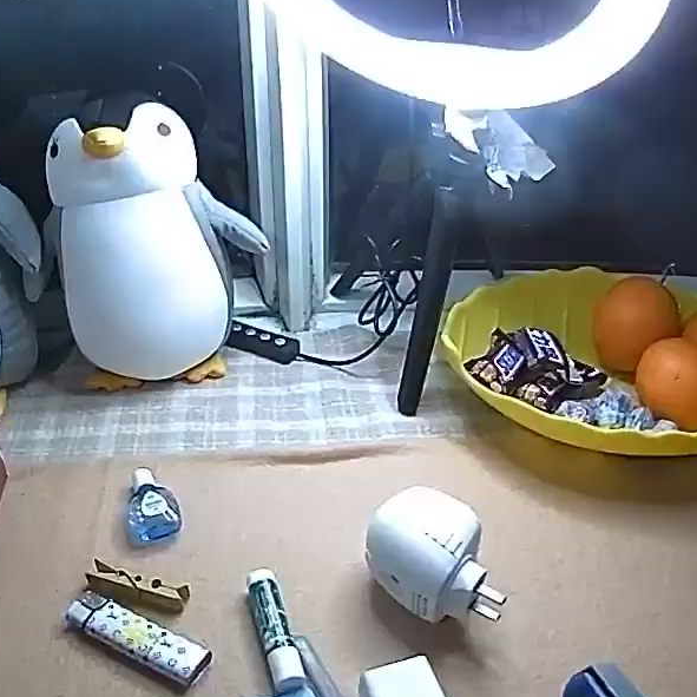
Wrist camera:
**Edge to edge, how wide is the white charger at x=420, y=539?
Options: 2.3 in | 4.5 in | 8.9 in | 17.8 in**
2.3 in

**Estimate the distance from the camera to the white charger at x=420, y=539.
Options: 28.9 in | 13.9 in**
13.9 in

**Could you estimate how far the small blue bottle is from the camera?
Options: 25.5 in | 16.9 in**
16.9 in

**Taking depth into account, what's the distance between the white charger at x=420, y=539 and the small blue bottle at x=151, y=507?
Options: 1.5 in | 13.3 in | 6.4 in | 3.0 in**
6.4 in

